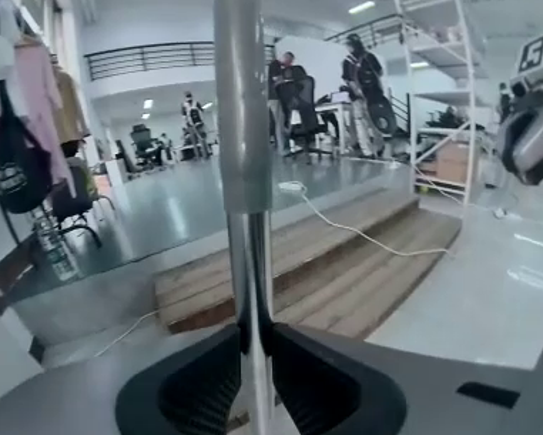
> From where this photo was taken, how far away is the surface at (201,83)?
527 cm
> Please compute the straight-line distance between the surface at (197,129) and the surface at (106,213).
362 cm
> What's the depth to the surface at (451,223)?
125 cm
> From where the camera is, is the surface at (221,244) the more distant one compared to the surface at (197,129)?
no
